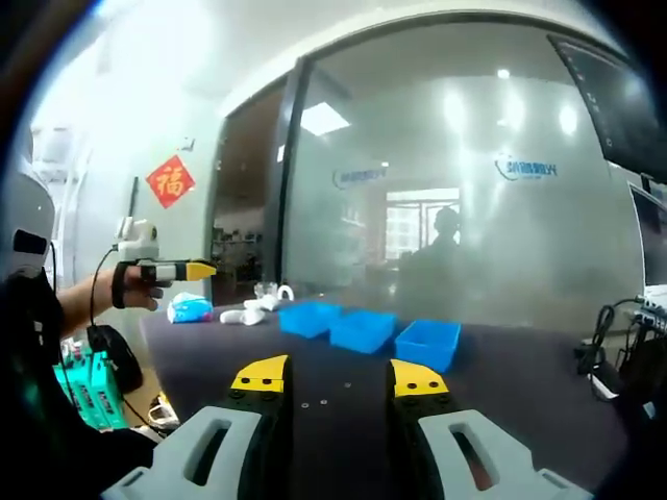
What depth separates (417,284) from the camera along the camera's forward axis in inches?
28.52

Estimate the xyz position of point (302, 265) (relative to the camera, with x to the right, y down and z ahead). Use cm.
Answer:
(-19.2, 3.6, 100.0)

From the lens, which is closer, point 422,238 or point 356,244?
point 422,238

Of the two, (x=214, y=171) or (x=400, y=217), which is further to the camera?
(x=214, y=171)

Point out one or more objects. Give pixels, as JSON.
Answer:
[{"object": "table", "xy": [521, 401]}]

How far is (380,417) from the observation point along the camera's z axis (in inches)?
9.26

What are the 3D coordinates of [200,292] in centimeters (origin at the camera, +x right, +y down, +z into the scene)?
(-118.4, 28.7, 152.4)

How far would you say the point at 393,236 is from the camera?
0.771 m

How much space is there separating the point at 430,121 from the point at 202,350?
3.265ft

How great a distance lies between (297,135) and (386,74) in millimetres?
563

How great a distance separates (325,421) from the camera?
0.225 metres

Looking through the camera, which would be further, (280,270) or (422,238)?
(280,270)

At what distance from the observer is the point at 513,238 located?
547mm

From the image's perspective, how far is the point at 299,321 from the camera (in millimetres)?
534

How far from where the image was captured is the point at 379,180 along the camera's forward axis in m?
0.794

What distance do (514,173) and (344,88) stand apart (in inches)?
34.48

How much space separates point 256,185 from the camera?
133.8 centimetres

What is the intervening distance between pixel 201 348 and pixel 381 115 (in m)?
1.005
